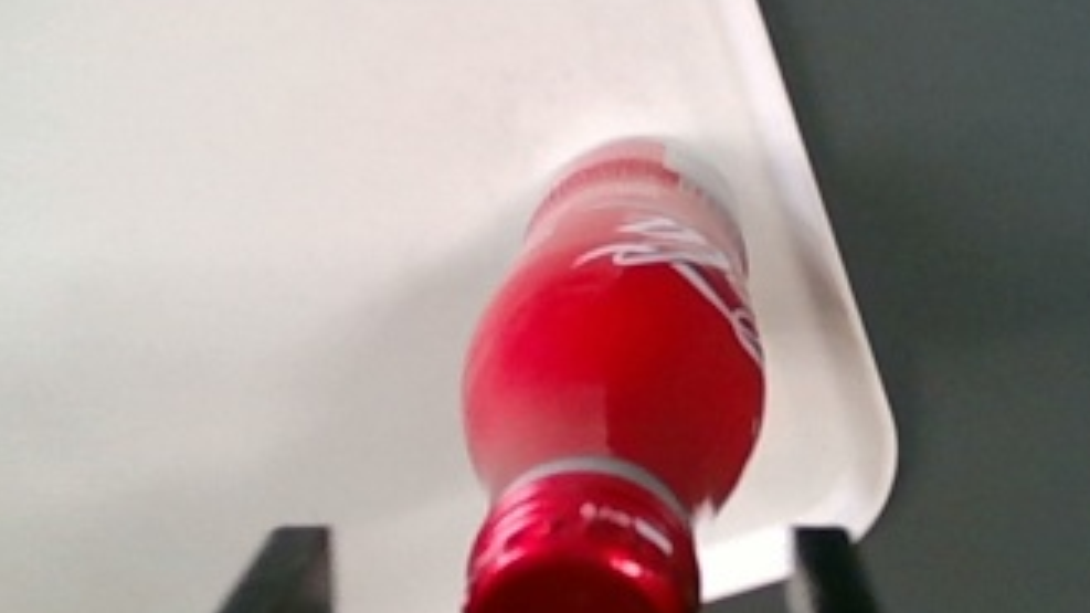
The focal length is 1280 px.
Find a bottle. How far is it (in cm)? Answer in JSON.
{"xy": [617, 366], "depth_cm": 18.7}
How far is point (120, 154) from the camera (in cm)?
32.3
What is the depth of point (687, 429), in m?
0.182
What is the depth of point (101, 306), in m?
0.330
